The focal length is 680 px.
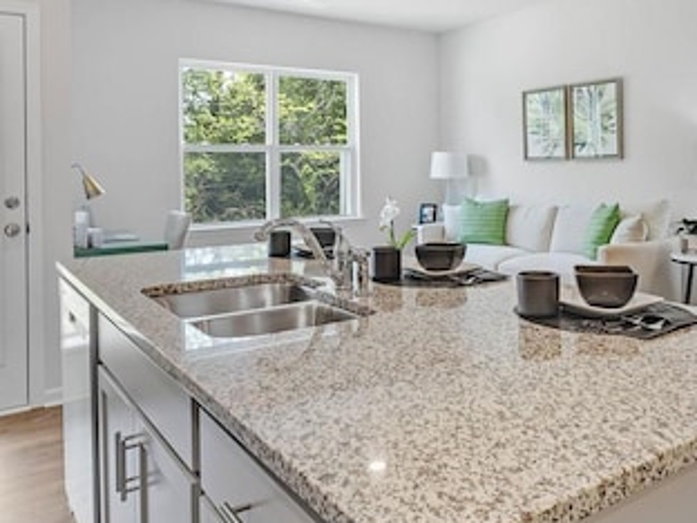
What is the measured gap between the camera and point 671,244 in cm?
410

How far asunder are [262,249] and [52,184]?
1.44 metres

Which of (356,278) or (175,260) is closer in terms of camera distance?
(356,278)

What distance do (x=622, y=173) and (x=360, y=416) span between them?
4.66 meters

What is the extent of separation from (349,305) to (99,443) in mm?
841

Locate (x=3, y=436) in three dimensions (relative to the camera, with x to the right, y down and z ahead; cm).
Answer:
(-152, 78, 325)

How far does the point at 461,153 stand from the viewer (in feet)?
21.1

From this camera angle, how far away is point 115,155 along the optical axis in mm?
5266

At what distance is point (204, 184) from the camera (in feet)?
18.7

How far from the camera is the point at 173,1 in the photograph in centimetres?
537

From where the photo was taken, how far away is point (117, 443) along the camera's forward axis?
64.0 inches

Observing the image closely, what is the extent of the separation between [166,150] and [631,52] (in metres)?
3.62

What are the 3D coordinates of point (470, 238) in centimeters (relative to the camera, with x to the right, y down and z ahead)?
(105, -20, 567)

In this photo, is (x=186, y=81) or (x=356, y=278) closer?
(x=356, y=278)

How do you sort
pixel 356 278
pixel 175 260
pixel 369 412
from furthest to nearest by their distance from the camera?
1. pixel 175 260
2. pixel 356 278
3. pixel 369 412

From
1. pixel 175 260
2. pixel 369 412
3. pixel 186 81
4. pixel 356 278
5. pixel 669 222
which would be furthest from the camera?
pixel 186 81

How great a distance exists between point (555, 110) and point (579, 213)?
3.23ft

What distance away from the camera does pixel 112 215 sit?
5.28 m

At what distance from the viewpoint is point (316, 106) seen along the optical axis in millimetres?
6134

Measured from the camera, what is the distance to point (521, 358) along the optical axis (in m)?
1.04

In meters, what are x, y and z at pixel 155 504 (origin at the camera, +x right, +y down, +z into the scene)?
(-0.36, 0.46, 1.37)

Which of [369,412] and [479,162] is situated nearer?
[369,412]

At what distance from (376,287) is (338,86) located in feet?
15.7
